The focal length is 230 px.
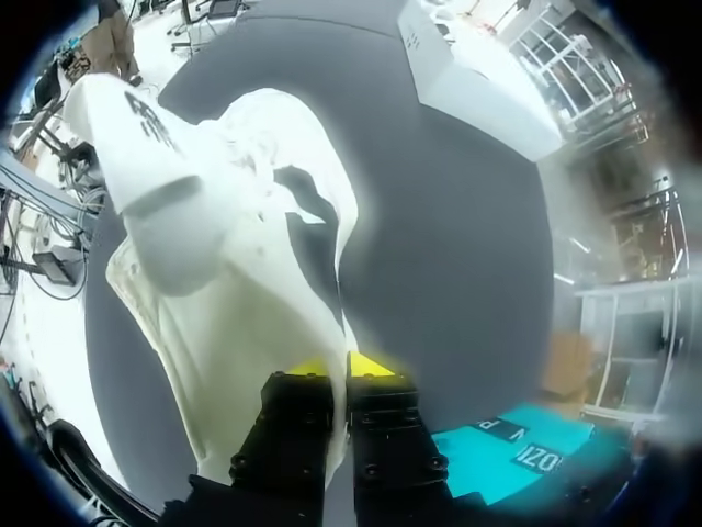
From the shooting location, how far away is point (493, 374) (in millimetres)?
239

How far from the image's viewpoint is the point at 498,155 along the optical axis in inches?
11.39

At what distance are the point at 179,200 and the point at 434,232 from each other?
0.258 meters

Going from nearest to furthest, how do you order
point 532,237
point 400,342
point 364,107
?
point 400,342 < point 364,107 < point 532,237

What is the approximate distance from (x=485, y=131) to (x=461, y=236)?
22.1 cm

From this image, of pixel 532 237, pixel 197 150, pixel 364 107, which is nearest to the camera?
pixel 197 150

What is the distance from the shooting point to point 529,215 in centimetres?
28.9

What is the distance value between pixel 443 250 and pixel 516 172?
24.6cm

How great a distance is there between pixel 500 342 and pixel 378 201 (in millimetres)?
243

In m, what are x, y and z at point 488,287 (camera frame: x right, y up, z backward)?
(0.183, -0.026, -0.249)

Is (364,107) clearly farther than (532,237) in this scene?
No

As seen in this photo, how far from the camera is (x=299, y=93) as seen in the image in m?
0.229

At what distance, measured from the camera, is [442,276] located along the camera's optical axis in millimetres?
235

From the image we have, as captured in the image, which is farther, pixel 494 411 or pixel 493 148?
pixel 493 148

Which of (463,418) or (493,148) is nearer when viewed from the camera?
(463,418)

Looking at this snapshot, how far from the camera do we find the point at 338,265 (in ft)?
0.675

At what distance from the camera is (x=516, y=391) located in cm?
24.8

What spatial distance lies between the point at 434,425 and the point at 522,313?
7.97 inches

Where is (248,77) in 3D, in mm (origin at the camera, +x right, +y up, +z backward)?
(-130, 259, -219)

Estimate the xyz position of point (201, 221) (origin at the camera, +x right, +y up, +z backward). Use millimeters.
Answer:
(-117, 37, -164)

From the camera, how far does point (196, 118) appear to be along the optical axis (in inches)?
7.85

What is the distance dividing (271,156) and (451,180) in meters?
0.213

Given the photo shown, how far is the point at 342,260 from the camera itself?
209mm
